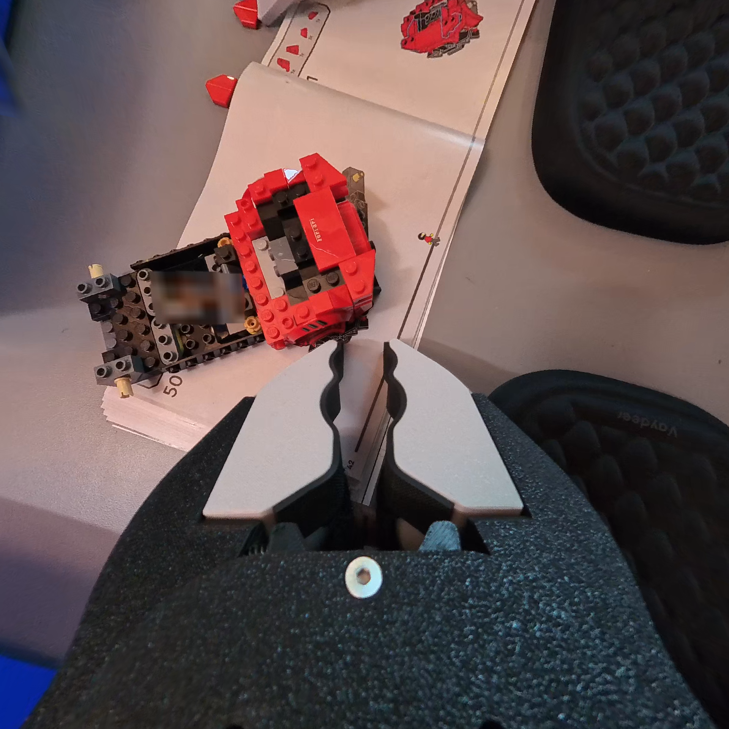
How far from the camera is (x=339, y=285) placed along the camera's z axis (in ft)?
0.406

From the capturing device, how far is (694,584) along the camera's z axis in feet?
0.386

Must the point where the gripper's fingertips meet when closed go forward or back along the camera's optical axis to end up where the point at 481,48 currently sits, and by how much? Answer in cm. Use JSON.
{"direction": "forward", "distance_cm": 2.4}

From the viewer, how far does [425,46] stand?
0.169 metres

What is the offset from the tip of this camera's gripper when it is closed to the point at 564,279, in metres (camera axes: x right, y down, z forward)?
(0.101, -0.034, 0.009)

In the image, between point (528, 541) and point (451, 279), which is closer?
point (528, 541)

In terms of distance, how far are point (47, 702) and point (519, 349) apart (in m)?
0.169

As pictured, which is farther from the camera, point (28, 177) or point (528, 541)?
point (28, 177)

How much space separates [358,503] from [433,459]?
0.258 feet

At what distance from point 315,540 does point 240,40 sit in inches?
10.41

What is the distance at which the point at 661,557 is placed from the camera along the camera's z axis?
119 millimetres

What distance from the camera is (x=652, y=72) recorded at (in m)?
0.145

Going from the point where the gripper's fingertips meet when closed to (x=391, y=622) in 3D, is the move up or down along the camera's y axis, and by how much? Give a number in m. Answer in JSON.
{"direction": "down", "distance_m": 0.047}

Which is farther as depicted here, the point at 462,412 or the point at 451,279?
the point at 451,279

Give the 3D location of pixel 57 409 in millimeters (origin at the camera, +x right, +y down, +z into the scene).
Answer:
(-145, 21, 145)

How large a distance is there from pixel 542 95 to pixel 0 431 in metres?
0.314

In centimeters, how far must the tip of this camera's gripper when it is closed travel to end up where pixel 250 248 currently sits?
6.8

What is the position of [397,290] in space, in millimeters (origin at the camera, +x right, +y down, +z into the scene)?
(16, -37, 151)

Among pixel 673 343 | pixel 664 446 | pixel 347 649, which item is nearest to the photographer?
pixel 347 649

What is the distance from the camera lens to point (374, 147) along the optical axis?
0.520 feet

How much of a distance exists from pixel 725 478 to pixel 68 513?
28.0 cm

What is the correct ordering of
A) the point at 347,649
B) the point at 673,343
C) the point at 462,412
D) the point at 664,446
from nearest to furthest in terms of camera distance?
the point at 347,649, the point at 462,412, the point at 664,446, the point at 673,343

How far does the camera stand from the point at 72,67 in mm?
167

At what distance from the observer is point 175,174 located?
0.526 feet

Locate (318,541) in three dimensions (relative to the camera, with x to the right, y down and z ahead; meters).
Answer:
(-0.020, 0.077, 0.134)

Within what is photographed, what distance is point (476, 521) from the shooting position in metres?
0.062

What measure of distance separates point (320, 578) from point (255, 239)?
13.5cm
